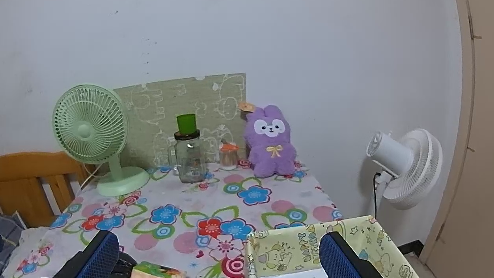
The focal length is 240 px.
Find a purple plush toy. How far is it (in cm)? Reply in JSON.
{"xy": [267, 133], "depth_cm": 67.5}
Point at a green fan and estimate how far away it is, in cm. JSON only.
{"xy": [90, 120], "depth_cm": 52.5}
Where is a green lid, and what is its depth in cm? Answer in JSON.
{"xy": [186, 122], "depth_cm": 63.7}
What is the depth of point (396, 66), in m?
0.68
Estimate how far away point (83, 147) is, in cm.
55.1
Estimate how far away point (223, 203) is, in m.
0.57
